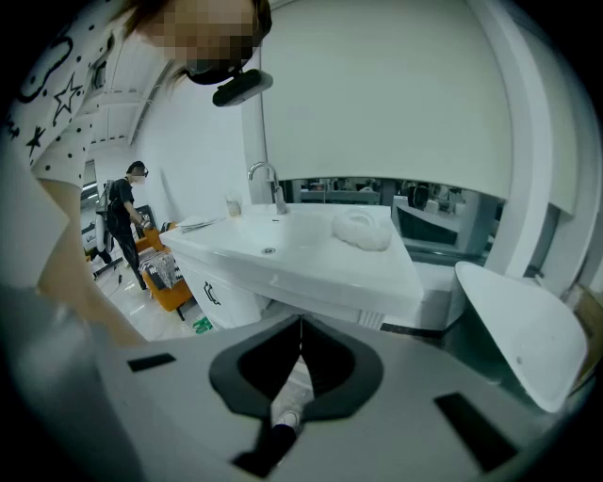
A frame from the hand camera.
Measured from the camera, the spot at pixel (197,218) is 68 cm away.
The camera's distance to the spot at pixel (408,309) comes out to 18 cm.
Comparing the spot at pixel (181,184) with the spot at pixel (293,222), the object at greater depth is the spot at pixel (181,184).
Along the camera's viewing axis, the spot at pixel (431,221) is 104 cm out.
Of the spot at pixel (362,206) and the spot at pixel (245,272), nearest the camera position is the spot at pixel (245,272).
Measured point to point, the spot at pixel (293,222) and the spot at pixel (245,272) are 37 cm apart.
